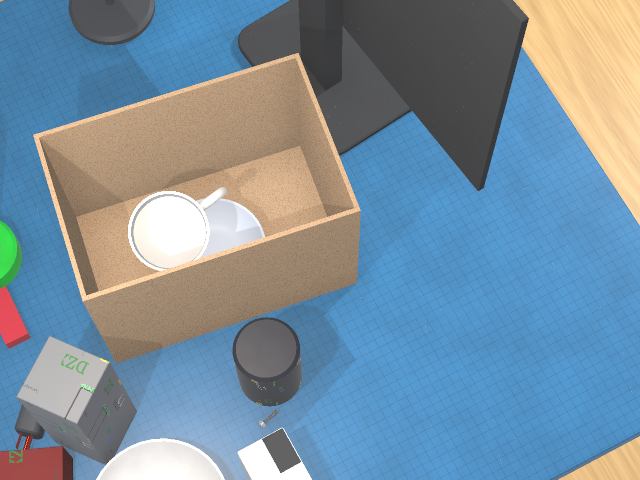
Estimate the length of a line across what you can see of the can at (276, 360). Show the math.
Physical size ≈ 7.1 cm
Edges: (235, 365), (300, 358)
Apparent size = √((300 − 235)² + (365 − 358)²) = 65 px
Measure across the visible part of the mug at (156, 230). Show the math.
Physical size ≈ 9.7 cm
Edges: (128, 233), (208, 227)
Apparent size = √((208 − 128)² + (233 − 227)²) = 80 px
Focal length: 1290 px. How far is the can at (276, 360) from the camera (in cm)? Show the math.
Depth = focal length × physical size ÷ apparent size = 1290 × 7.1 ÷ 65 = 140.9 cm
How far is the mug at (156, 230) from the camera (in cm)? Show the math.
Depth = focal length × physical size ÷ apparent size = 1290 × 9.7 ÷ 80 = 156.4 cm
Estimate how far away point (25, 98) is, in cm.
164.2
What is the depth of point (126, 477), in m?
1.446
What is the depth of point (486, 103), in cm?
127.5
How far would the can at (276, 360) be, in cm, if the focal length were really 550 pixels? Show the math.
Depth = focal length × physical size ÷ apparent size = 550 × 7.1 ÷ 65 = 60.1 cm
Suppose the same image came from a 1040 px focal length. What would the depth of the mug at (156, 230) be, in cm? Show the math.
Depth = focal length × physical size ÷ apparent size = 1040 × 9.7 ÷ 80 = 126.1 cm
